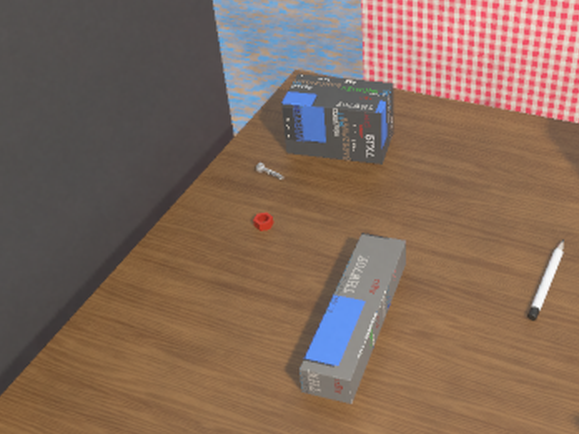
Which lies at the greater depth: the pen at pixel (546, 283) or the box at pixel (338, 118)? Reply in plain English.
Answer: Of the two, the pen at pixel (546, 283) and the box at pixel (338, 118), the farther is the box.
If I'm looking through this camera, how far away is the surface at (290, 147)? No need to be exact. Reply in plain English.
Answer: In camera coordinates, the surface at (290, 147) has a depth of 1037 millimetres.
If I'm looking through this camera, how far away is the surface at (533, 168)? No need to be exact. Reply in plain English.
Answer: The surface at (533, 168) is at a depth of 980 millimetres.
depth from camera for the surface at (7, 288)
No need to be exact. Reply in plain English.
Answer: The surface at (7, 288) lies at roughly 961 millimetres from the camera.
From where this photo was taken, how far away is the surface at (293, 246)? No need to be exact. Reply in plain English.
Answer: The depth of the surface at (293, 246) is 911 millimetres.
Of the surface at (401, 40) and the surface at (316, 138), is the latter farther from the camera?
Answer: no
